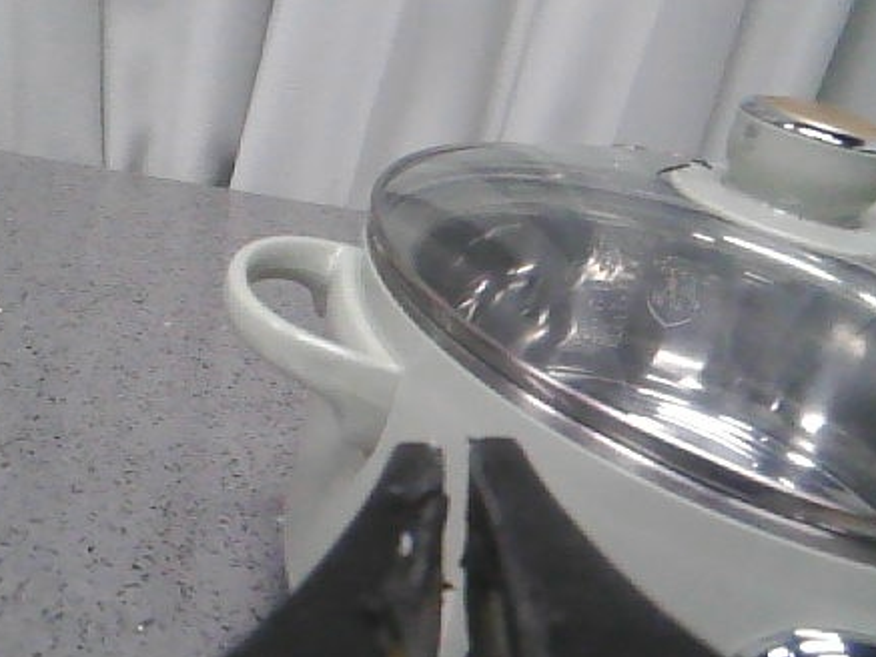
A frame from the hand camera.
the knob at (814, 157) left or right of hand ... Right.
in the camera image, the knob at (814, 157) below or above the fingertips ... Above.
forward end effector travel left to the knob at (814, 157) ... 0.162 m.
